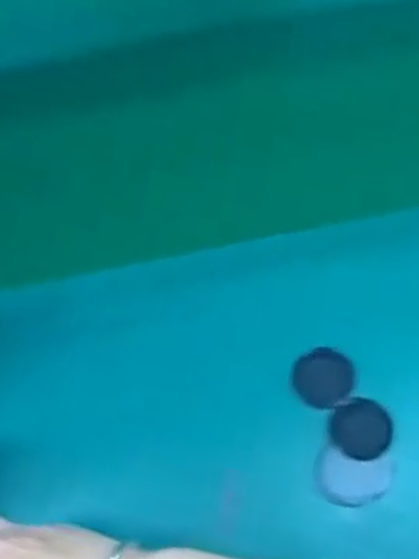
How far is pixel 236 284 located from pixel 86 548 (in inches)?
12.70

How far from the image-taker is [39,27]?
1.326 meters

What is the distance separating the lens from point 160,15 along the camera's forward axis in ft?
4.657

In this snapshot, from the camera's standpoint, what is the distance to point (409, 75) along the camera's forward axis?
3.152ft

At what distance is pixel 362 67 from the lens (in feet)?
3.182

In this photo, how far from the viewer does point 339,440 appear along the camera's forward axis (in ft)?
2.014

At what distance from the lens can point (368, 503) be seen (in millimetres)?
597

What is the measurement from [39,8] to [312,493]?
1030 millimetres

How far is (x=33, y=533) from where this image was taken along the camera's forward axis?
0.415 meters

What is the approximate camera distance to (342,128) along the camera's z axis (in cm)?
97.9

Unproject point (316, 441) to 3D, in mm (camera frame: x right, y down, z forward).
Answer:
(87, 129, 620)

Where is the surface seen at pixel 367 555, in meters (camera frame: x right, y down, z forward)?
(0.120, 0.207, 0.588)

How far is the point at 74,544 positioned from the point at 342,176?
2.235 feet

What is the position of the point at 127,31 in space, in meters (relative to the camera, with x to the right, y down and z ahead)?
(-0.159, -0.481, 1.408)

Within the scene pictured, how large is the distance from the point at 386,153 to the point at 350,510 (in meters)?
0.520

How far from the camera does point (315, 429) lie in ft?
2.049
